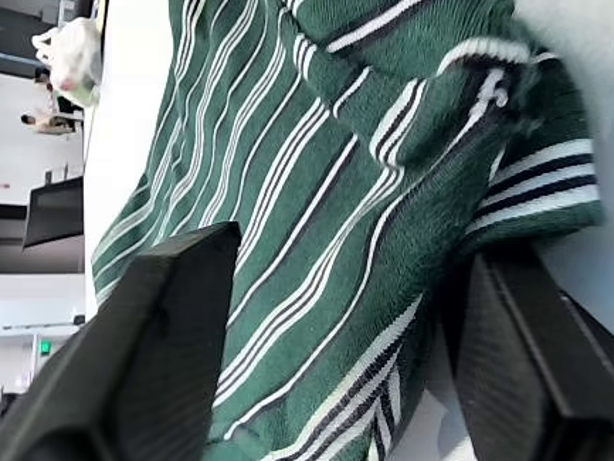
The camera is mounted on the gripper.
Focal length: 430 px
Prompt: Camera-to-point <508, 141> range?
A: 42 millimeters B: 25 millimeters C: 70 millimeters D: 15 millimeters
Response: C

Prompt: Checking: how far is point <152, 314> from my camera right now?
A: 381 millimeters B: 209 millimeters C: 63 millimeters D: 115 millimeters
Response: C

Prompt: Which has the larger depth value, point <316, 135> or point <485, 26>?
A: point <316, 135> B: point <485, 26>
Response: A

